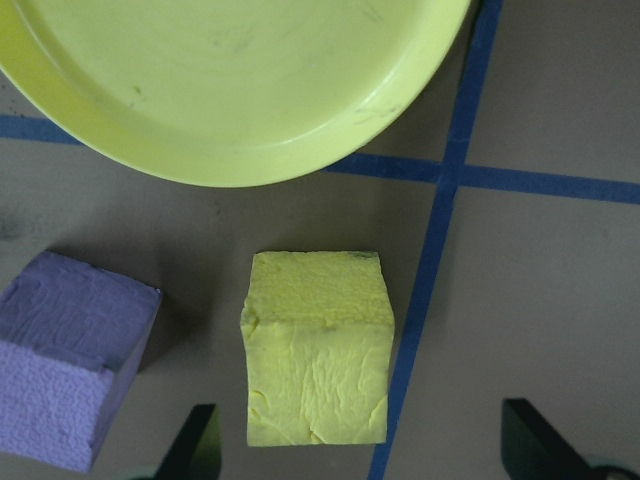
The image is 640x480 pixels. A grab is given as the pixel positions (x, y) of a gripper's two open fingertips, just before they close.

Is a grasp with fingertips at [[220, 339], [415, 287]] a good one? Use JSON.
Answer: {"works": true}

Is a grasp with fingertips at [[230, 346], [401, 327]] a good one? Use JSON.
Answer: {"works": true}

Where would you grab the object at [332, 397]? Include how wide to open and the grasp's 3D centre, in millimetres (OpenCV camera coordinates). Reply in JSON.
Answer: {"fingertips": [[229, 341], [401, 338]], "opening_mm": 77, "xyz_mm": [-4, 45, 207]}

